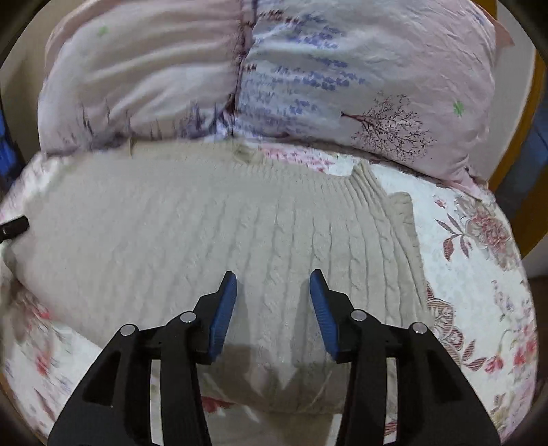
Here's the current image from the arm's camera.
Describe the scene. A plain beige cloth lies bunched and folded on a surface covered with floral fabric. Two floral pillows rest behind it, and black gripper fingers reach in from the bottom of the view.
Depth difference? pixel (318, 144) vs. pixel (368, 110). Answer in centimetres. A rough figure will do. 7
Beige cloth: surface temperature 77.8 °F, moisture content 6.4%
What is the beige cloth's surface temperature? 77.8 °F
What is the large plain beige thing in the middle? A folded cloth or blanket
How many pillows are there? Two pillows
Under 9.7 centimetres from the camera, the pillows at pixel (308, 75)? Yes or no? no
